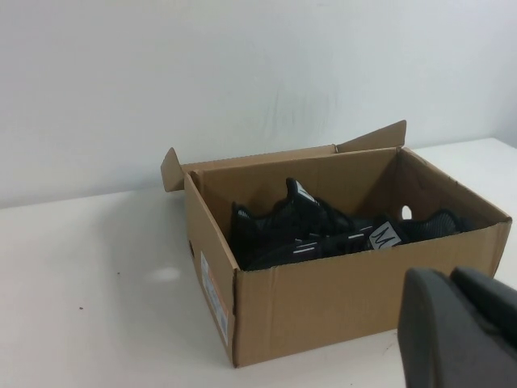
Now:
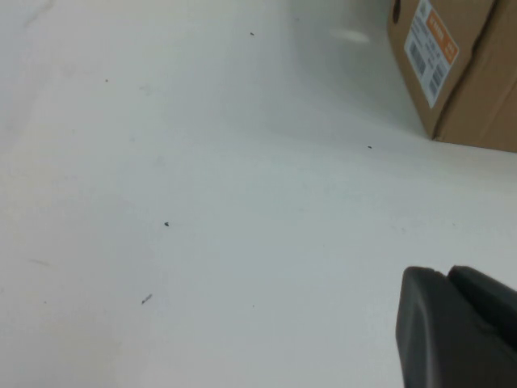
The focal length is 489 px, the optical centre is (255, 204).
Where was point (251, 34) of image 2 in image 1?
[81, 308]
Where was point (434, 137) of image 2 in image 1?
[235, 366]
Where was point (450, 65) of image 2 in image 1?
[226, 318]
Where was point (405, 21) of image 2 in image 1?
[199, 261]
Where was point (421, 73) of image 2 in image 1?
[216, 312]
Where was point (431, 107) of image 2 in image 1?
[227, 344]
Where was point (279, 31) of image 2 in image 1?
[104, 294]
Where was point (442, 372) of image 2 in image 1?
on the gripper
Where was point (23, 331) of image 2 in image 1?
out of view
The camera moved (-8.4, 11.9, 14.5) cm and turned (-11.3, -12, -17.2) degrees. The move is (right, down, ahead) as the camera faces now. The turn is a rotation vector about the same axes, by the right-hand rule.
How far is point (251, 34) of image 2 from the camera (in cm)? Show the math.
Match in image 1: (81, 308)
Lens distortion: small
Corrected for the turn = (81, 308) rotated by (11.3, 12, 17.2) degrees = (183, 171)
Disparity in y = 171 - 34 = 137 px
Pixels from centre = 171 - 204 = -33 px
Depth = (focal length * move down - pixels from centre * move ahead) / disparity = (489 * 11.9 - (-33) * 14.5) / 137 = (5819.1 - (-478.5)) / 137 = 6297.6 / 137 = 46.0 cm
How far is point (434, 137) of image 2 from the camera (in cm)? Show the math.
Match in image 1: (235, 366)
Lens distortion: small
Corrected for the turn = (235, 366) rotated by (11.3, 12, 17.2) degrees = (304, 268)
Disparity in y = 268 - 137 = 131 px
Pixels from centre = 268 - 204 = 64 px
Depth = (focal length * move down - pixels from centre * move ahead) / disparity = (489 * 11.9 - 64 * 14.5) / 131 = (5819.1 - 928) / 131 = 4891.1 / 131 = 37.3 cm
